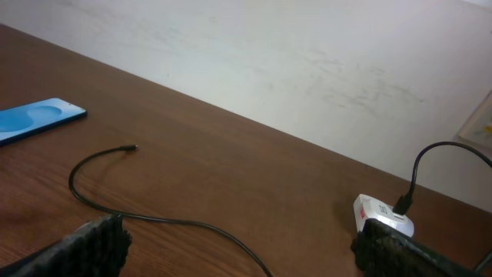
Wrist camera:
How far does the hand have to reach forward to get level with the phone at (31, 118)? 0.287 meters
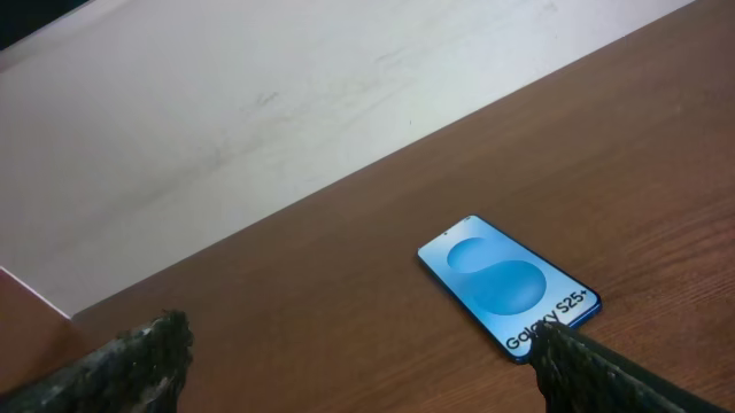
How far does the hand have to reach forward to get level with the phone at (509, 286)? 0.167 meters
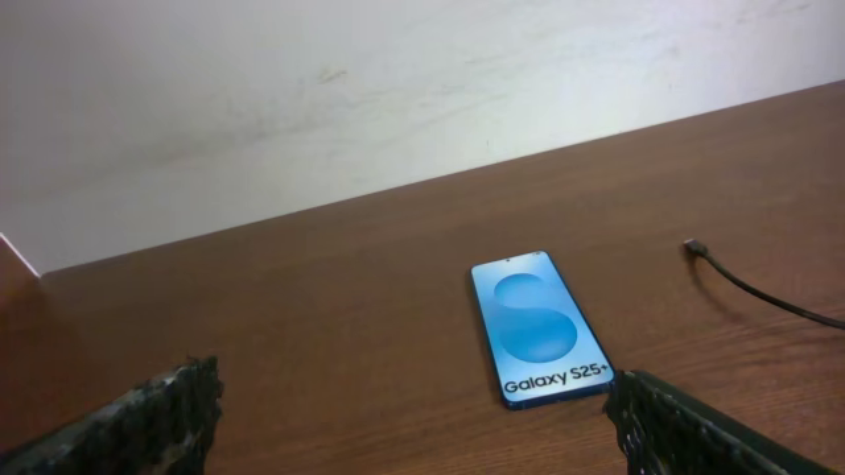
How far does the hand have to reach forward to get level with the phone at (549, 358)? 0.162 meters
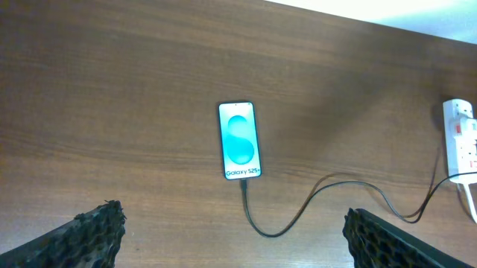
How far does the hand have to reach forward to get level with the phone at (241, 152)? 0.358 meters
